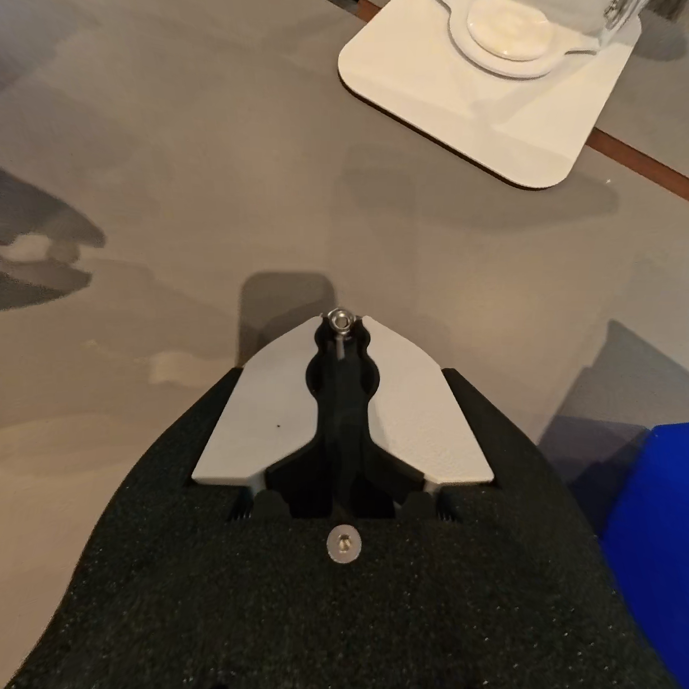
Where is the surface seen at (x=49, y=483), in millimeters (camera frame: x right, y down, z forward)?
(-121, 57, 119)

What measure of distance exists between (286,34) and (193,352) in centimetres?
22.7

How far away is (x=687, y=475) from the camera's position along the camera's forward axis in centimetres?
11.7

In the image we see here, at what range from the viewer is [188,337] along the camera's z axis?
14.0 centimetres

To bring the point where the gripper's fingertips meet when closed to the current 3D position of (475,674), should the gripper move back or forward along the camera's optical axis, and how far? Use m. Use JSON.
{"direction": "back", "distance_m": 0.106}

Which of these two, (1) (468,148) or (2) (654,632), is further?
(1) (468,148)

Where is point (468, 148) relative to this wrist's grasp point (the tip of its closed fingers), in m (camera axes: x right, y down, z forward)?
(0.078, -0.113, 0.039)

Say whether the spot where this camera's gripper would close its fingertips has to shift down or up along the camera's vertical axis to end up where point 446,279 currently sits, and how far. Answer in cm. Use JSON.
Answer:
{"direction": "up", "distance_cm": 2.6}

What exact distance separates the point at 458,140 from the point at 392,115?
0.046 meters

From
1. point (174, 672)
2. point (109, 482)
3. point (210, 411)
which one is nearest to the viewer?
point (174, 672)

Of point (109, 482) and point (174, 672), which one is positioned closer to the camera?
point (174, 672)

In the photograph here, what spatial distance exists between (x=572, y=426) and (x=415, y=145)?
0.185 metres

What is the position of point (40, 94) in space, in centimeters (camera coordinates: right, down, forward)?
(-17.7, -14.5, 16.8)

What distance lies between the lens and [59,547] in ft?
0.372

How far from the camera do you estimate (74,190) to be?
0.505 feet

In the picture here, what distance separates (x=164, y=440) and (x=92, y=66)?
24.7cm

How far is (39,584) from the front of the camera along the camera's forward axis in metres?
0.110

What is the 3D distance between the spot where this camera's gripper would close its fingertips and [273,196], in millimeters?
87

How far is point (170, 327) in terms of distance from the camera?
0.140 m

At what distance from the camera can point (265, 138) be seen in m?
0.174

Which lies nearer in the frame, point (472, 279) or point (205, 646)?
point (205, 646)

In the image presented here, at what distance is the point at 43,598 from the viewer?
0.109 meters

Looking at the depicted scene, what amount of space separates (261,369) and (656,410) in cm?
20.0

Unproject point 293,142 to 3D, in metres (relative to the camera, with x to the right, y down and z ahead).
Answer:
(-0.031, -0.122, 0.175)

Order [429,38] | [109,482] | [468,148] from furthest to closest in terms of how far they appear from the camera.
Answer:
[429,38], [468,148], [109,482]

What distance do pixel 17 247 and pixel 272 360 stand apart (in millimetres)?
155

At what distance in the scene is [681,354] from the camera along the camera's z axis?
0.161m
